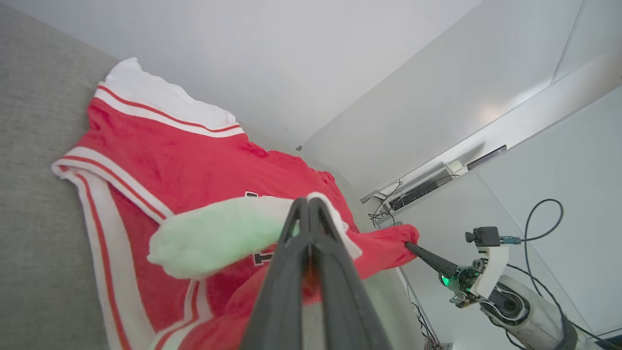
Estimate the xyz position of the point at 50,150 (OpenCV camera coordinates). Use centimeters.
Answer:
(-18.2, -1.2, 15.9)

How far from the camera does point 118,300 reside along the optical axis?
0.141m

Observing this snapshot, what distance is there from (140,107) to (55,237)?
0.500 ft

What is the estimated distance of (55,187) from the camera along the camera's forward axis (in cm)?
14.8

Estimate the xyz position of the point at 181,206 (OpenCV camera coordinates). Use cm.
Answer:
(-11.6, 3.5, 21.6)

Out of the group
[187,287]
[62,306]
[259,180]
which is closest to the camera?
[62,306]

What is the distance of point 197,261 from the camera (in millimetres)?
132

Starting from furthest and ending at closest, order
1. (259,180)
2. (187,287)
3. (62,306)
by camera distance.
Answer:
(259,180) > (187,287) > (62,306)

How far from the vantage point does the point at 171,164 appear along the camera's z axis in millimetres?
232

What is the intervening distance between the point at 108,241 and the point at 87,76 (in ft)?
0.554

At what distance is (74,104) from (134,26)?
0.262 metres

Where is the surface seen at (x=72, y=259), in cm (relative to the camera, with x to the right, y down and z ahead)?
(-14.1, 5.4, 13.5)

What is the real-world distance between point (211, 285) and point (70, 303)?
3.47 inches

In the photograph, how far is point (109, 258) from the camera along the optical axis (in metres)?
0.150

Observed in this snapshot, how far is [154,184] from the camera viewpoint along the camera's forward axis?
0.206 metres

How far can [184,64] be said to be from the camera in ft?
1.470

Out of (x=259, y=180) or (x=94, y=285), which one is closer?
(x=94, y=285)

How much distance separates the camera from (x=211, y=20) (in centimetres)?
40.4

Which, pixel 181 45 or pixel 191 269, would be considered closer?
pixel 191 269

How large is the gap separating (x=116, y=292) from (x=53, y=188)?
3.14 inches

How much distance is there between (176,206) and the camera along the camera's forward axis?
8.32 inches

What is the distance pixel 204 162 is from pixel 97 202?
11.4 cm
